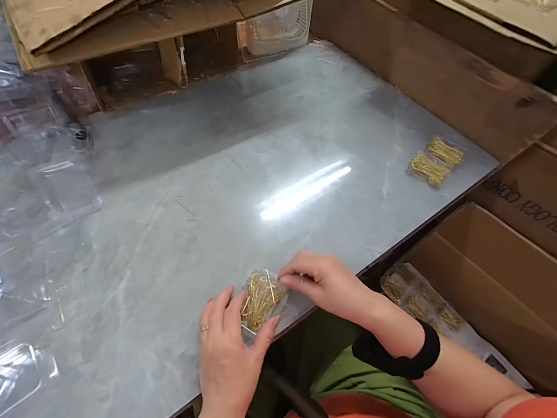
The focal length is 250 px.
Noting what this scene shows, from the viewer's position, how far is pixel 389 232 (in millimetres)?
454

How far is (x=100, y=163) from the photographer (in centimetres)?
49.7

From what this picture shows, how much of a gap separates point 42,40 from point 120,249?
0.308m

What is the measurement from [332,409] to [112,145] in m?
0.633

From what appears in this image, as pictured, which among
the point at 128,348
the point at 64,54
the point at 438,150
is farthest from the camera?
the point at 438,150

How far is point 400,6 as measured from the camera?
656 millimetres

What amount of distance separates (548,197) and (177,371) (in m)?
0.941

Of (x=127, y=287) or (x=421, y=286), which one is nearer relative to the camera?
(x=127, y=287)

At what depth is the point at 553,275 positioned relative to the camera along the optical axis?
532 mm

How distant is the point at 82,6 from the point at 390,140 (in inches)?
23.39

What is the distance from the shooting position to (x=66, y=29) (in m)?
0.345

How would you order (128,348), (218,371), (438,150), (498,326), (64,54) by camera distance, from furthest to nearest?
(498,326)
(438,150)
(64,54)
(128,348)
(218,371)

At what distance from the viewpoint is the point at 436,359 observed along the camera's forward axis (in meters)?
0.306

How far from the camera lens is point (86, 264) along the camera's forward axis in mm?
401

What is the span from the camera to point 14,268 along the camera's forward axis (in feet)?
1.251

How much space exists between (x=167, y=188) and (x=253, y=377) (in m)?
0.345

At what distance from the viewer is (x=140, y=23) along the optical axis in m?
0.412

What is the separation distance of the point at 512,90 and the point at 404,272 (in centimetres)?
57.9

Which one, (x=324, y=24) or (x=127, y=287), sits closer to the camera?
(x=127, y=287)

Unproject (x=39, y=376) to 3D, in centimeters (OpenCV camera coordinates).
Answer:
(-30.1, 21.1, 31.9)

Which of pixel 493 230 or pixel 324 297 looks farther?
pixel 493 230

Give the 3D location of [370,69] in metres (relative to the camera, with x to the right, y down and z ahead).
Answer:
(0.276, -0.417, 0.757)

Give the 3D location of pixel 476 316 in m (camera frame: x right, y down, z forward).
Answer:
(0.593, 0.322, 0.757)
